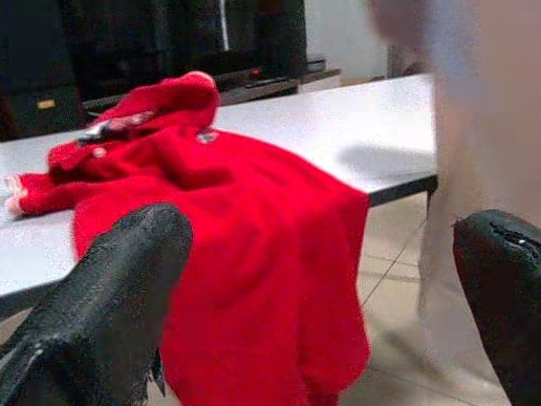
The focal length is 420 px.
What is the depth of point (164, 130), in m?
0.469
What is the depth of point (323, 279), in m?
0.352
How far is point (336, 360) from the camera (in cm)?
37.5
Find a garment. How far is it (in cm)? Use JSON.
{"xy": [264, 337], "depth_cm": 32.3}
